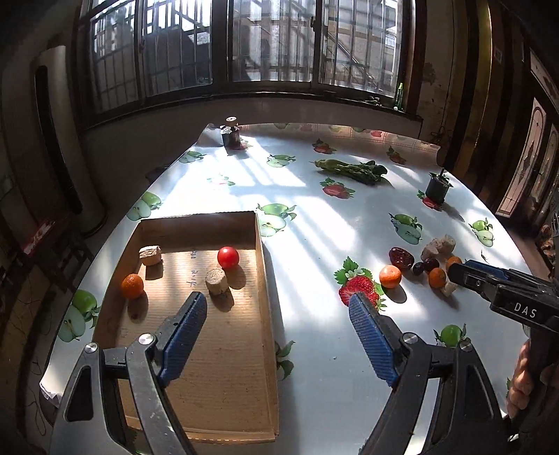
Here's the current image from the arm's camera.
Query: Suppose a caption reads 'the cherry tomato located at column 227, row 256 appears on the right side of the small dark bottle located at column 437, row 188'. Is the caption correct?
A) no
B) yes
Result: A
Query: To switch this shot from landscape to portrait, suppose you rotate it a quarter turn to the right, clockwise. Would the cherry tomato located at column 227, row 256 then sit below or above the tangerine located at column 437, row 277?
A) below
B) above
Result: B
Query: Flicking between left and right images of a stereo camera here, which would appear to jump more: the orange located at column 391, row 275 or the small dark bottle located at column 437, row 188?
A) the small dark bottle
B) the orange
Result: B
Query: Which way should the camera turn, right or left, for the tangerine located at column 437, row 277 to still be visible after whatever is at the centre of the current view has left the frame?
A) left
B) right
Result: B
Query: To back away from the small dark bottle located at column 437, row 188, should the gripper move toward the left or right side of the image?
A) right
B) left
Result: B
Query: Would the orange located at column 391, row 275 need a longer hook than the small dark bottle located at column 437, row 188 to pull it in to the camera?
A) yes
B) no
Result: B
